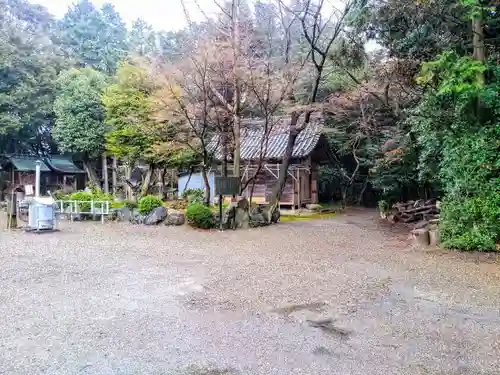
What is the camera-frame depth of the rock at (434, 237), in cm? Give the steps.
Edges: (433, 228), (435, 245)
Actual size parallel to the image plane ≈ 36.2 cm
Apparent size = √((435 − 433)² + (245 − 228)²) = 17 px
Focal length ≈ 410 px
Distance from the camera = focal length × actual size ÷ apparent size = 410 × 36.2 ÷ 17 = 873.1 cm
